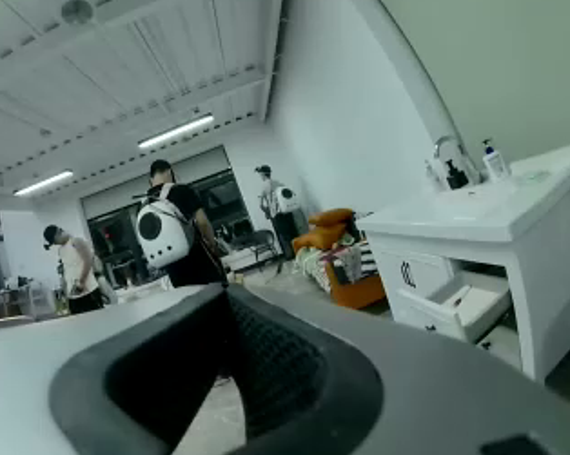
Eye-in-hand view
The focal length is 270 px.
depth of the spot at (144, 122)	3236mm
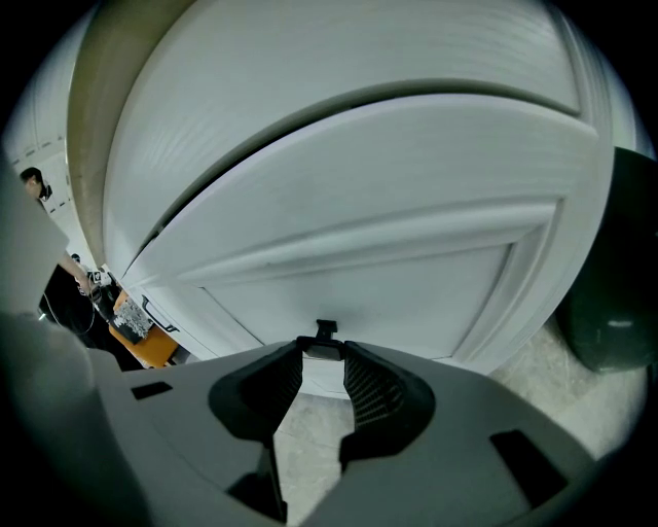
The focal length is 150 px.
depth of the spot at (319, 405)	460mm
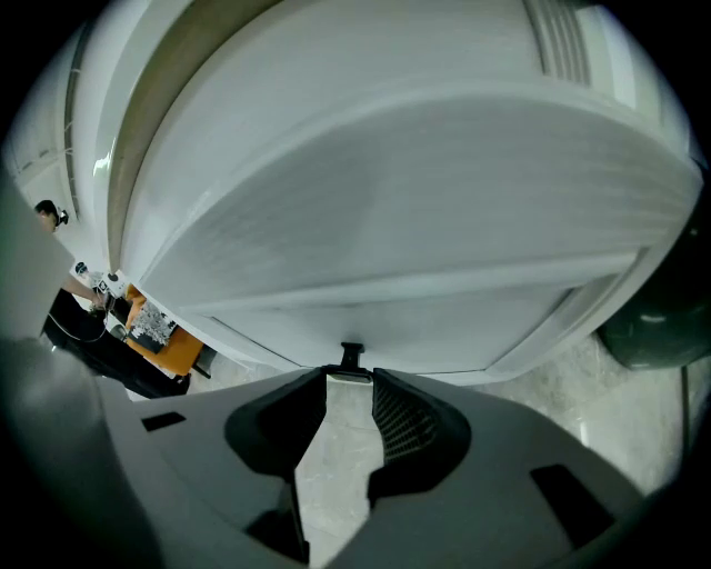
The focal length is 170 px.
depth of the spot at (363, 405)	518mm
